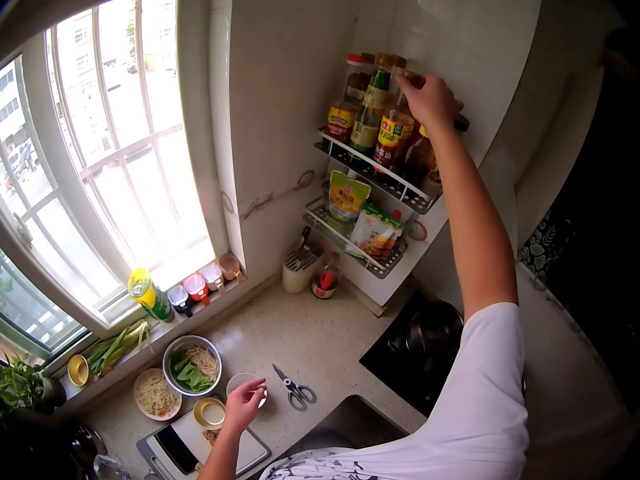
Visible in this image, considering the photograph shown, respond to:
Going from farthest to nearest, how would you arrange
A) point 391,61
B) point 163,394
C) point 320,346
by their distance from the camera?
point 320,346 → point 163,394 → point 391,61

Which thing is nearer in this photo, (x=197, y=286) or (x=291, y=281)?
(x=197, y=286)

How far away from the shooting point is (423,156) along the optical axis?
1.502 feet

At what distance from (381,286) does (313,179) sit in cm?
47.1

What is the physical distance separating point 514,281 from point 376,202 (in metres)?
0.512

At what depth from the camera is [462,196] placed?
0.294m

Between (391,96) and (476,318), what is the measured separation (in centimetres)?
40.8

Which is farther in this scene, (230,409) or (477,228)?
(230,409)

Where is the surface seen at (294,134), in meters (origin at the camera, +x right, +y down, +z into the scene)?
(-0.063, -0.261, 0.573)

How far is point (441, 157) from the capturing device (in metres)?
0.313

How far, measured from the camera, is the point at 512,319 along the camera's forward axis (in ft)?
0.729

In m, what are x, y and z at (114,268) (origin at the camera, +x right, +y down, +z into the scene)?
(-0.648, 0.095, 0.579)

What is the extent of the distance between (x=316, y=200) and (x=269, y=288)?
42.7 cm

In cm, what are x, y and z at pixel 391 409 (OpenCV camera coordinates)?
(26.3, 61.6, 71.6)

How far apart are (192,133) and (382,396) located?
0.999 metres

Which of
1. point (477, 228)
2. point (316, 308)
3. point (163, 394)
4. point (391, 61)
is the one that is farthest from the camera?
point (316, 308)

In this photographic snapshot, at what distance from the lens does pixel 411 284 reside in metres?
1.070

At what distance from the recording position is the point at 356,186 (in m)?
0.641

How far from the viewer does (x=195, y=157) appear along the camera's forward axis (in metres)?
0.497

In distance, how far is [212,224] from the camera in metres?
0.689

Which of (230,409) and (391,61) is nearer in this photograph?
(391,61)

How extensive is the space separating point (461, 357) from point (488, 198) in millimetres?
211

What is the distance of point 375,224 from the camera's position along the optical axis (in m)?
0.637
